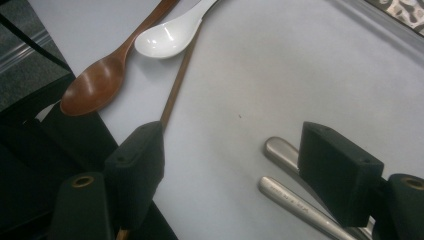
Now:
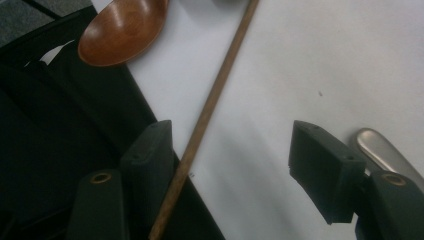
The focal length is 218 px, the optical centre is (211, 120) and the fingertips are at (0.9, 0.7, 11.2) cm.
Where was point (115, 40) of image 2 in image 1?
[88, 95]
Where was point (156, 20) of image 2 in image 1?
[117, 79]
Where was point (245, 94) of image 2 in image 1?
[185, 123]
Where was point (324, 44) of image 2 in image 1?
[239, 81]
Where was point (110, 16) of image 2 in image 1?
[84, 79]
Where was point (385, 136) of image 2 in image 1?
[289, 141]
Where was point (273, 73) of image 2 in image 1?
[205, 105]
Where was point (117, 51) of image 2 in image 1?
[90, 103]
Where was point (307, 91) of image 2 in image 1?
[230, 115]
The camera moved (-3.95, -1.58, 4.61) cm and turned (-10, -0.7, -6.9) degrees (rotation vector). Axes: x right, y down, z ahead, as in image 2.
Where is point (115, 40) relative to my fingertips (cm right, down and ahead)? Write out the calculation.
Match in image 1: (88, 95)
Lens distortion: small, but the shift is too small to rely on once the turn is undone
Depth by eye ≈ 13.3 cm
Right of the camera = (x − centre x) × depth / focal length = (115 − 211) × 13.3 / 218 = -5.9 cm
Down from the camera = (y − centre y) × depth / focal length = (40 − 120) × 13.3 / 218 = -4.9 cm
Offset = (right, down, depth) − fingertips = (-5.9, -4.9, 13.3) − (0.9, 0.7, 11.2) = (-6.8, -5.6, 2.1) cm
Would the fingertips close on that exact spot? no
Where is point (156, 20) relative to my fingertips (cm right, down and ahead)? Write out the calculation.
Match in image 1: (117, 79)
Lens distortion: small
Without the rotation = (117, 79) rotated by (10, 0.7, 6.9) degrees = (123, 27)
Disparity in x = 123 − 156 = -33 px
Pixels from centre = 123 − 211 = -88 px
Depth = (focal length × move right − pixels from centre × move ahead) / disparity = (218 × (-3.95) − (-88) × 4.61) / (-33) = (-861.1 − (-405.68)) / (-33) = -455.42 / (-33) = 13.8 cm
Right of the camera = (x − centre x) × depth / focal length = (156 − 211) × 13.8 / 218 = -3.5 cm
Down from the camera = (y − centre y) × depth / focal length = (20 − 120) × 13.8 / 218 = -6.3 cm
Offset = (right, down, depth) − fingertips = (-3.5, -6.3, 13.8) − (0.9, 0.7, 11.2) = (-4.4, -7.0, 2.6) cm
Would the fingertips close on that exact spot? no
